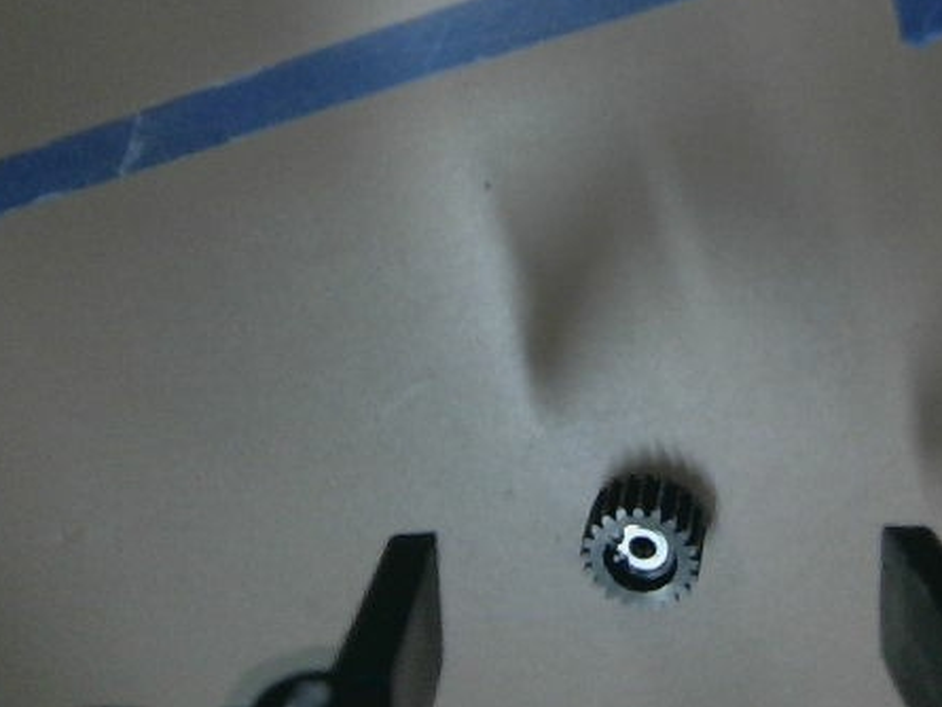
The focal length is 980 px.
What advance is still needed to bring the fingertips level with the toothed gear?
18 millimeters
